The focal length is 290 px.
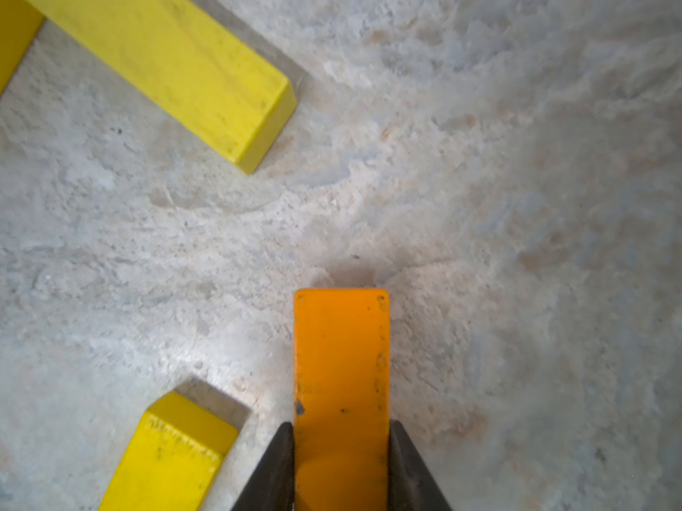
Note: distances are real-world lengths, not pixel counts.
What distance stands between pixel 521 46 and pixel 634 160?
0.177ft

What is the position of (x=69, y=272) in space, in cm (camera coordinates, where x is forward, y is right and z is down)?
(10.8, -10.4, 0.6)

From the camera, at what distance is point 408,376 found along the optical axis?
0.340ft

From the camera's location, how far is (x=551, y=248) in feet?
0.339

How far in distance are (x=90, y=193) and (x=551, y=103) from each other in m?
0.170

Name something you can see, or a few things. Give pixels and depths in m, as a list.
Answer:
- orange block [341, 353]: 0.080 m

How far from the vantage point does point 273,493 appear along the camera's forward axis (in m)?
0.063

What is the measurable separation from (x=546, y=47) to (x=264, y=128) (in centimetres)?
10.1

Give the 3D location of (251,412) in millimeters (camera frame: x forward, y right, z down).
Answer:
(104, -34, 55)

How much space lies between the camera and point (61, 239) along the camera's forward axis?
10.8 cm

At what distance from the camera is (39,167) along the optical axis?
0.108 metres

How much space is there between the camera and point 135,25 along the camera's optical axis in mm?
90

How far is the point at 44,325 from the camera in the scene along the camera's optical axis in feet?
0.350

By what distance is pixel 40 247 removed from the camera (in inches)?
4.26

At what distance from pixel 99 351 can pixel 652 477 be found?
207 mm
